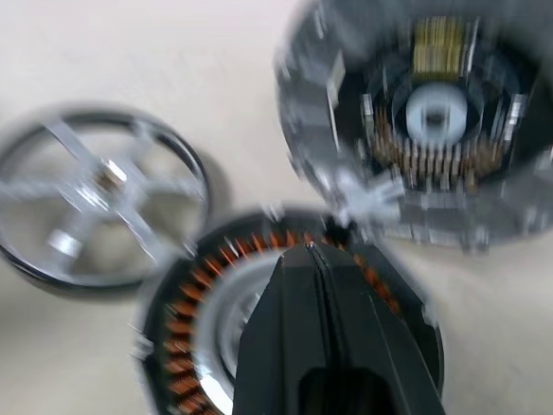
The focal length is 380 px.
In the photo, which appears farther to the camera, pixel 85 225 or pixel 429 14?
pixel 85 225

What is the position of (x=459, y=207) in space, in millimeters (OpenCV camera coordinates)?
(59, 0, 122)

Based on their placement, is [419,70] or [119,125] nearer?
[419,70]

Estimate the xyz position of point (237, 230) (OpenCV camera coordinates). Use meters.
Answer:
(-0.015, 0.009, 0.141)

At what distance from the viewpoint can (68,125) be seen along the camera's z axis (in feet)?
0.51

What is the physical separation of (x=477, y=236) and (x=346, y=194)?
1.77 inches

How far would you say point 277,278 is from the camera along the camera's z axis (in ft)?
0.26

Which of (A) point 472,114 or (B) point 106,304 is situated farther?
(B) point 106,304

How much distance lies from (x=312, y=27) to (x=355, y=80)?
19mm

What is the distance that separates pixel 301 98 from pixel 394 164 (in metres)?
0.04

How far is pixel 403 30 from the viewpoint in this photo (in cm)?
9.6

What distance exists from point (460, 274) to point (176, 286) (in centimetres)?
12.0

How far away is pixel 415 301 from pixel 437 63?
0.07m

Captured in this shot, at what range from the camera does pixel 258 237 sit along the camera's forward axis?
144mm

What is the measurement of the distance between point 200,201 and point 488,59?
12.6cm

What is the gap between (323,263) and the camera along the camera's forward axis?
0.08 metres

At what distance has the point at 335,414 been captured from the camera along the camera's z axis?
6.2cm

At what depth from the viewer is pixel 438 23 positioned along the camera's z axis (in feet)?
0.30

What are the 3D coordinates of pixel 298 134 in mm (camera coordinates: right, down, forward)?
(7, -24, 125)

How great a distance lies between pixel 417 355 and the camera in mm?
62

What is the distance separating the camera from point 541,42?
0.286 feet
